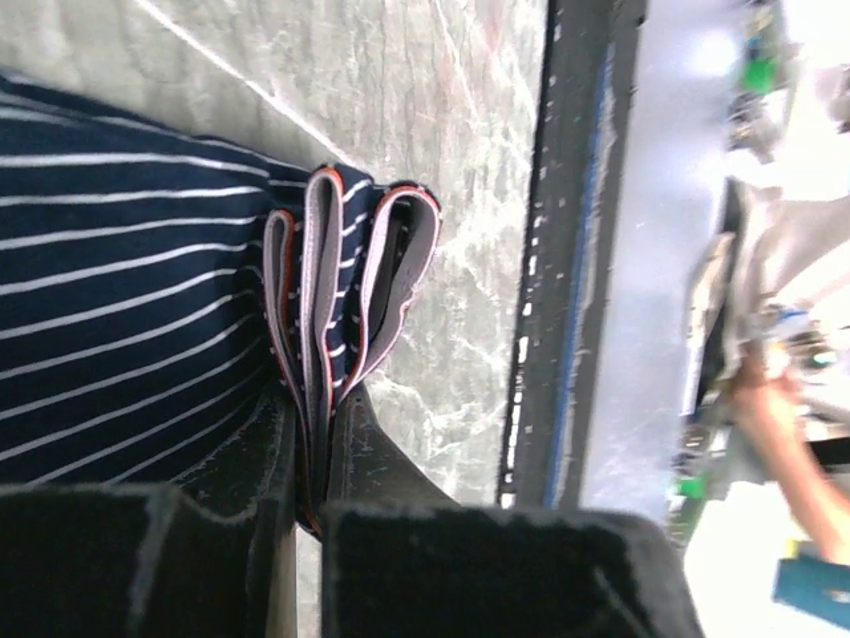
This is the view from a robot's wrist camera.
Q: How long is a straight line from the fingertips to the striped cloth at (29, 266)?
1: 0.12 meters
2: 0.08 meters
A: 2
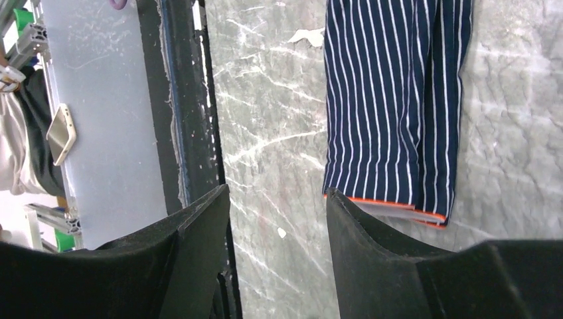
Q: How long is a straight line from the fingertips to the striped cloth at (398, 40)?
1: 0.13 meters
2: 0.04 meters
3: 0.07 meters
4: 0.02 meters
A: 1
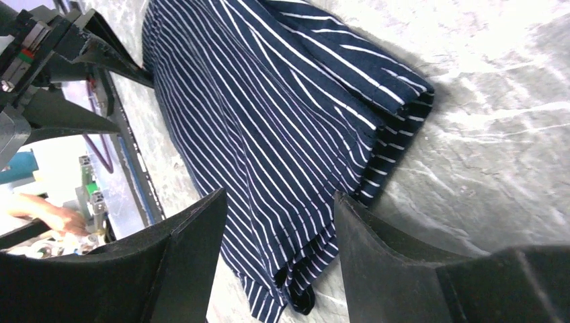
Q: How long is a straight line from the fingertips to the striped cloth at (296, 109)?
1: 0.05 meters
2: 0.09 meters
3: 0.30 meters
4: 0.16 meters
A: 1
